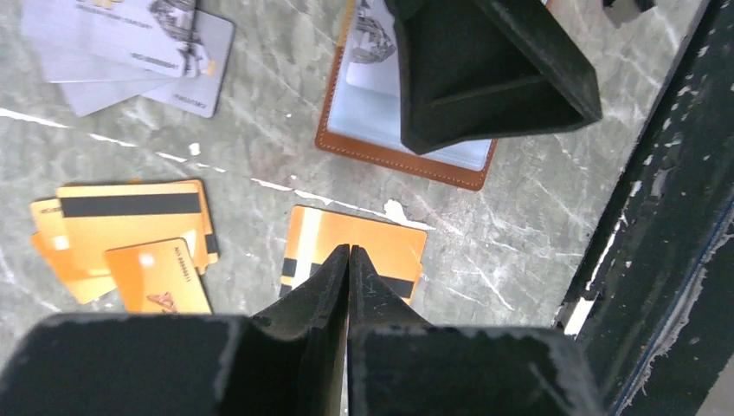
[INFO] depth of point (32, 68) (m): 0.211
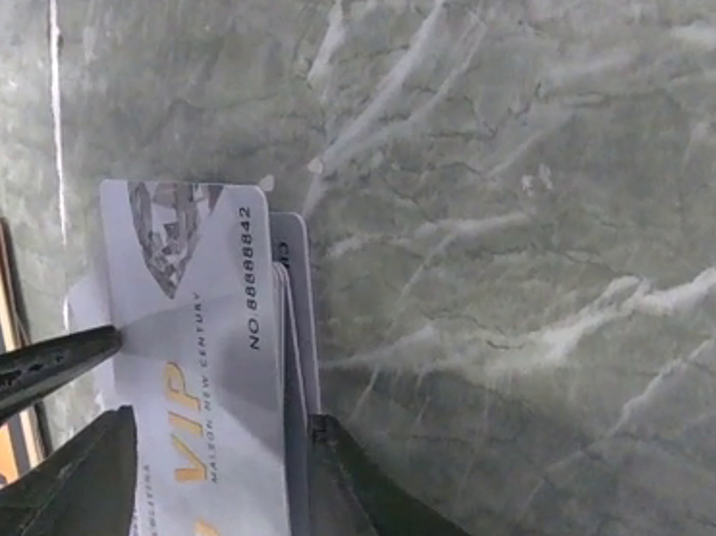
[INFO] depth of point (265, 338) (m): 0.146
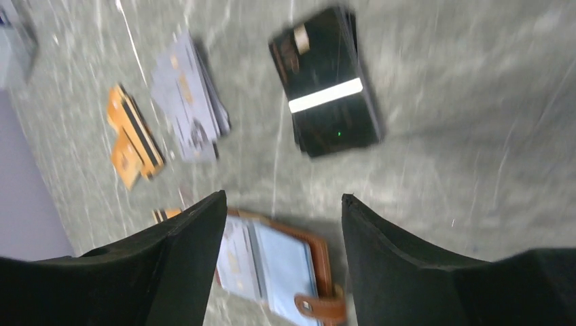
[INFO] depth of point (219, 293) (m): 0.356
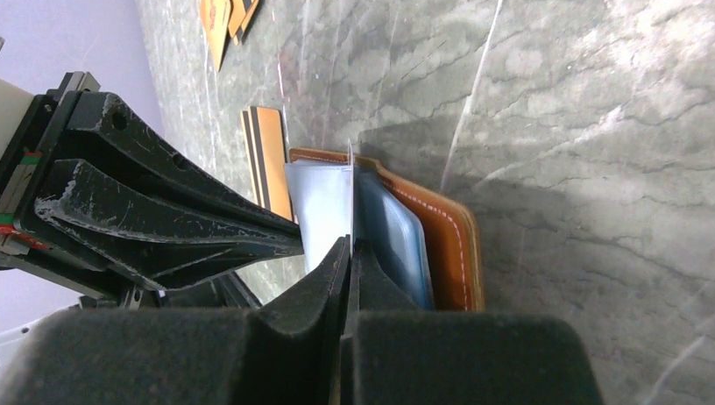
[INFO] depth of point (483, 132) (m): 0.110
